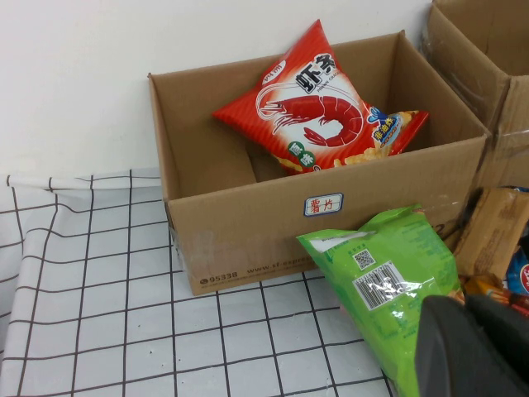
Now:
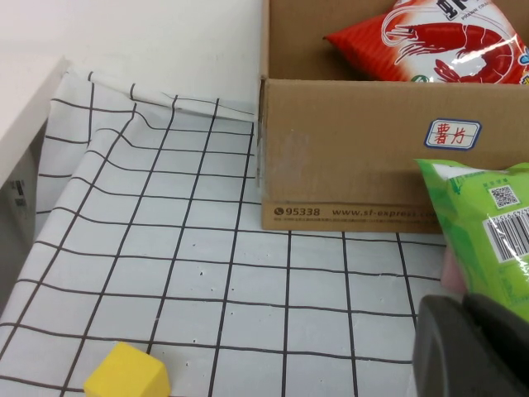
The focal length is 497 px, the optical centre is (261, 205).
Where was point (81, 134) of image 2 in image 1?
[13, 236]
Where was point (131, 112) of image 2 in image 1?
[54, 205]
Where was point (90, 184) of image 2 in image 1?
[35, 289]
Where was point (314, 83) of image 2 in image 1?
[207, 197]
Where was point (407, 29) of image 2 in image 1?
[277, 104]
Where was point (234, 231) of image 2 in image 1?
[170, 303]
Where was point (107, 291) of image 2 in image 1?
[76, 388]
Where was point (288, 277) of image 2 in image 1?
[222, 336]
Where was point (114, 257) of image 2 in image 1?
[74, 355]
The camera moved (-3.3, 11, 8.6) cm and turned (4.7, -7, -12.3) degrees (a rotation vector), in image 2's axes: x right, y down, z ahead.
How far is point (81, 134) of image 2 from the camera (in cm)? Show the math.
In image 1: (13, 236)
Lens distortion: small
Without the rotation = (13, 236) rotated by (-4.7, 7, 12.3) degrees = (79, 229)
Parallax in y = 229 - 134 = 95 px
Pixels from centre = 229 - 205 = 24 px
Depth = (focal length * move down - pixels from centre * move ahead) / parallax = (497 * 11 - 24 * 8.6) / 95 = (5467 - 206.4) / 95 = 5260.6 / 95 = 55.4 cm
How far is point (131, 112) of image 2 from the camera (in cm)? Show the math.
In image 1: (54, 205)
Lens distortion: small
Without the rotation = (54, 205) rotated by (-4.7, 7, 12.3) degrees = (122, 209)
Parallax in y = 209 - 112 = 97 px
Pixels from centre = 209 - 205 = 4 px
Depth = (focal length * move down - pixels from centre * move ahead) / parallax = (497 * 11 - 4 * 8.6) / 97 = (5467 - 34.4) / 97 = 5432.6 / 97 = 56.0 cm
